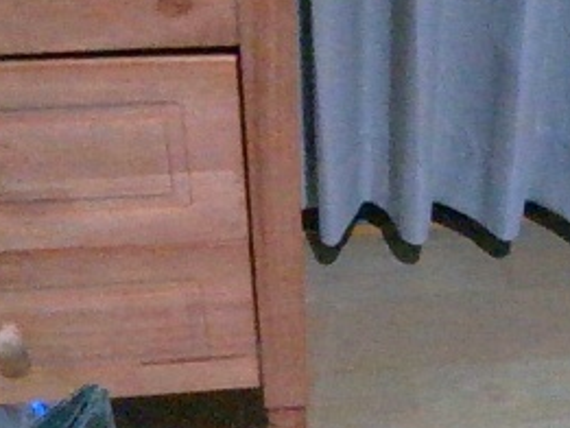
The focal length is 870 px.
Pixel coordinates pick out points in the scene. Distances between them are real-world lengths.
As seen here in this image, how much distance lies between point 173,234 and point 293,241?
93 mm

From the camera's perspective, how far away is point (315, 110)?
0.972 metres

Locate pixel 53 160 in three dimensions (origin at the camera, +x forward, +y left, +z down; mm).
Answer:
(646, 164, -38)

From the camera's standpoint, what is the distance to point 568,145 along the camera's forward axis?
99.5 cm

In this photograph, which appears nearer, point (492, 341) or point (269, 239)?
point (269, 239)

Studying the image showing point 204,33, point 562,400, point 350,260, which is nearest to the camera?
point 204,33

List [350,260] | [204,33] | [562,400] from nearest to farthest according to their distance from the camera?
1. [204,33]
2. [562,400]
3. [350,260]

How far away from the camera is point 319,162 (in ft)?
3.198

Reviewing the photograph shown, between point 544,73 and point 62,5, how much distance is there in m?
0.574

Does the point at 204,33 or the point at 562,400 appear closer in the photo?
the point at 204,33

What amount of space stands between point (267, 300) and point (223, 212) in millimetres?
88

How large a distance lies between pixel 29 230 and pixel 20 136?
77 mm

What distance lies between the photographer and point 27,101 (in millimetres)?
624

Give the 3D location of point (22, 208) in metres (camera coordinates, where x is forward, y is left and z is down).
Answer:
(0.666, 0.191, -0.004)

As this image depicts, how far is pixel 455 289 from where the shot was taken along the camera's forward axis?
107.6 centimetres

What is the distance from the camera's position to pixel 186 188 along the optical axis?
66.4cm

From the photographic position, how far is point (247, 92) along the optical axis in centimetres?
61.9

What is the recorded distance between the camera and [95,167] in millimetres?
650

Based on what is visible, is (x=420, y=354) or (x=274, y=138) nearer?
(x=274, y=138)

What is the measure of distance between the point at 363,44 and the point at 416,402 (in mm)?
387

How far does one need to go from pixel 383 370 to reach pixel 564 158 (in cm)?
33.0

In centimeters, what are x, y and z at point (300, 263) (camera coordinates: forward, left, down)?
(70.8, -1.4, 4.0)

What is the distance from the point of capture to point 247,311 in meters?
0.735
